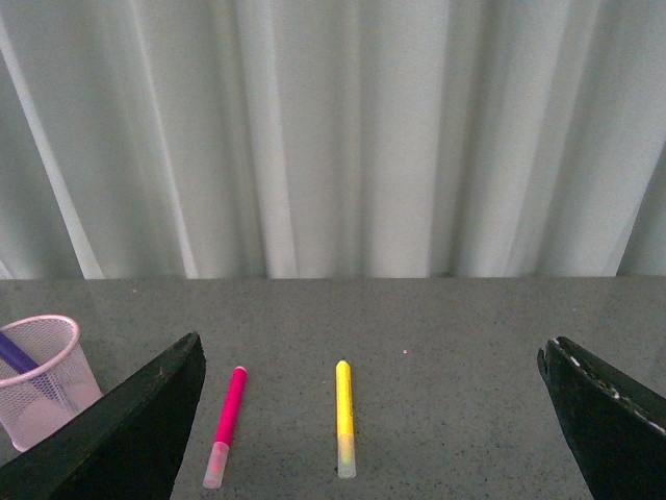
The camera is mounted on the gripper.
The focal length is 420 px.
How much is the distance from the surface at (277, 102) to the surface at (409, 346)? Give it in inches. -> 13.2 inches
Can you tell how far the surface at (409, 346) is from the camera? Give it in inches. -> 19.8 inches
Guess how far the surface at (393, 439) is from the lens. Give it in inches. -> 15.5 inches
